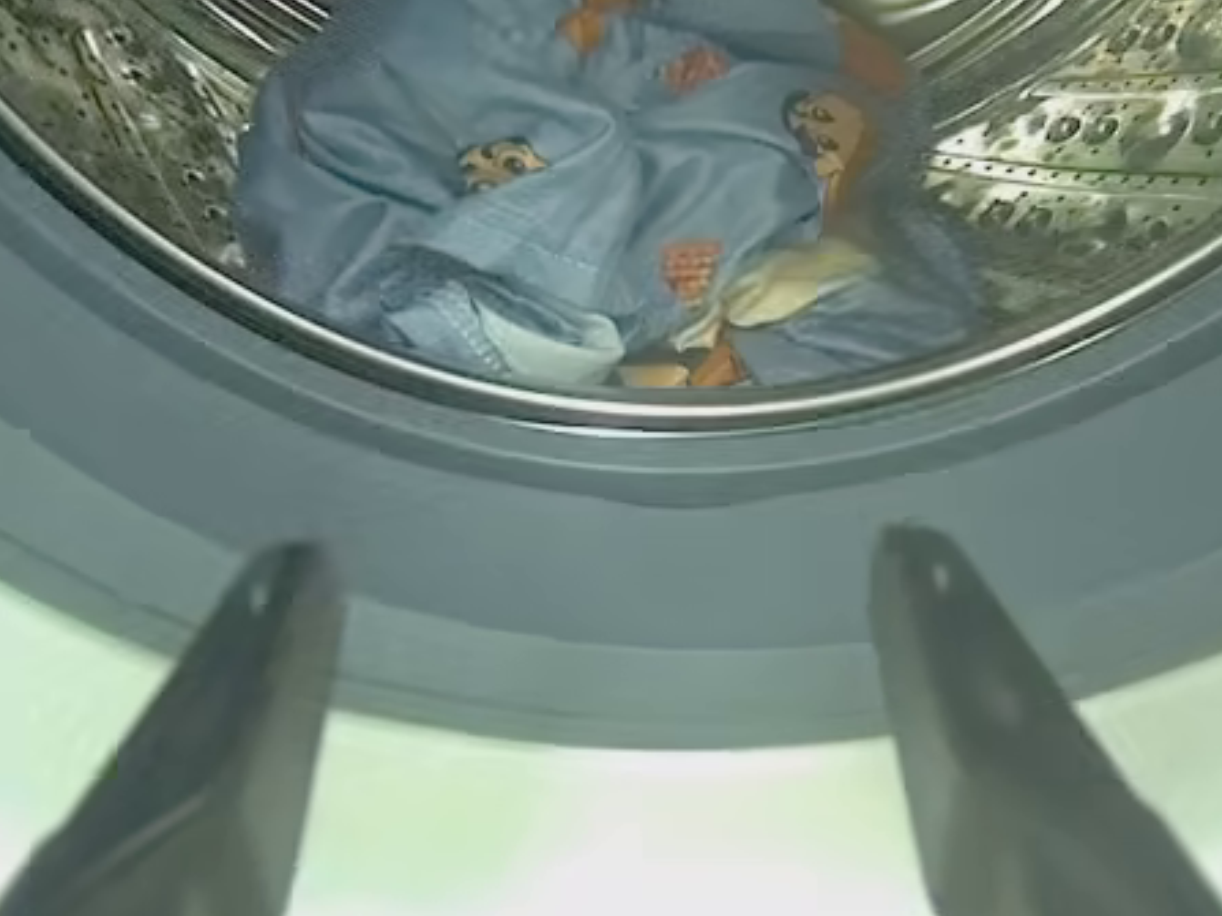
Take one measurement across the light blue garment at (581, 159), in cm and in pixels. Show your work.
Actual size ≈ 17.8 cm
Edge pixels: (241, 159), (917, 159)
Size in the image = 917 − 241 = 676 px
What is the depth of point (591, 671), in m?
0.219
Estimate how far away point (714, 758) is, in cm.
21.8
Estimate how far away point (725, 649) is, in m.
0.224
